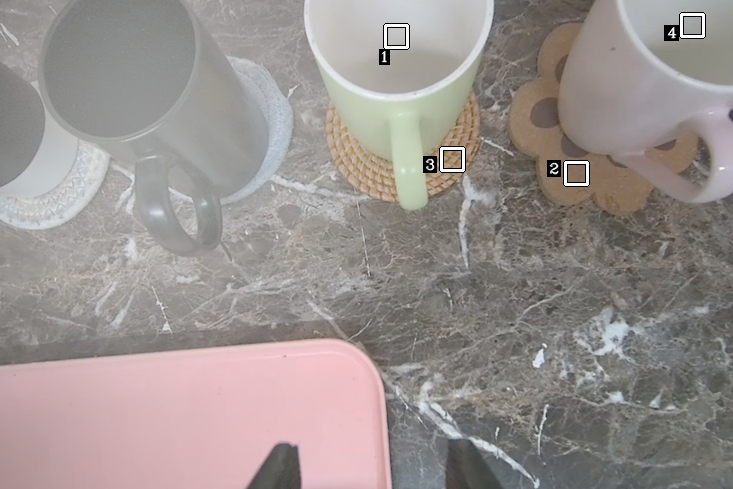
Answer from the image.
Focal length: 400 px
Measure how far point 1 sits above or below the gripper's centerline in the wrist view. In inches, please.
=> up 3.2
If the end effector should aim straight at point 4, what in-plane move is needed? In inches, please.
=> right 6.6, up 3.4
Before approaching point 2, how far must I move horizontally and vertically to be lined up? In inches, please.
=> right 5.1, up 0.2
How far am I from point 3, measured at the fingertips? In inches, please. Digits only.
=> 8.1
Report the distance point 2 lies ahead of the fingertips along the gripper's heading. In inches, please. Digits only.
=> 7.4
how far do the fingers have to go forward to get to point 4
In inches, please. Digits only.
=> 6.8
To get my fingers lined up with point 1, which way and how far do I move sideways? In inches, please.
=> right 0.5
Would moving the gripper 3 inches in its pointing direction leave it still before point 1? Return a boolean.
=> True
